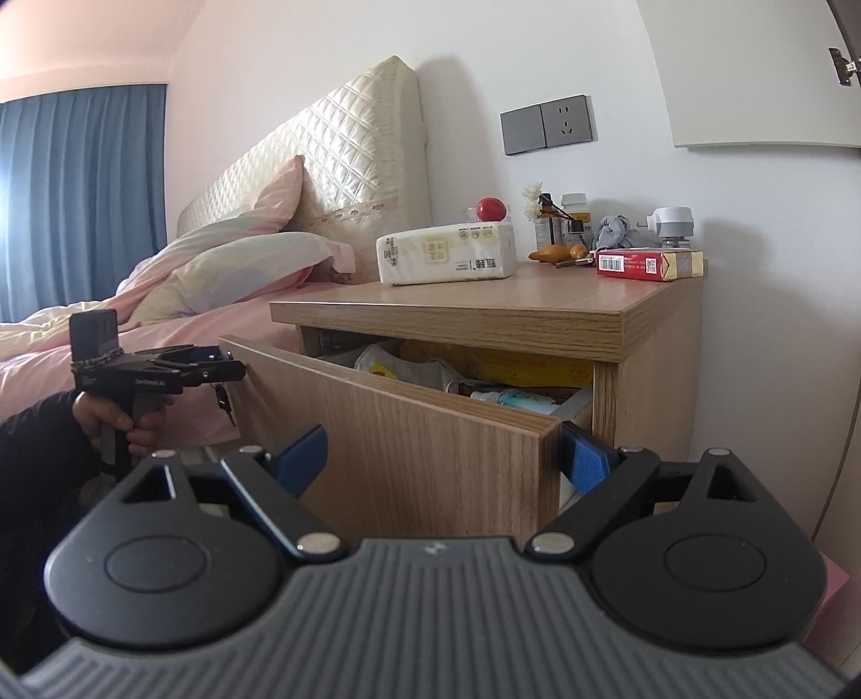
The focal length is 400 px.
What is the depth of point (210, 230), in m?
0.701
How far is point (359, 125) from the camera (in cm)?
73.6
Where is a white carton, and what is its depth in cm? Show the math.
Location: (461, 251)
Edges: (377, 258), (515, 248)
Size in pixels = sqrt((515 - 377)^2 + (258 - 248)^2) = 138 px
Physical size: about 14.4 cm
Depth = focal length * physical size / size in pixels = 400 * 14.4 / 138 = 41.7 cm
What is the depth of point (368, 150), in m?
0.735
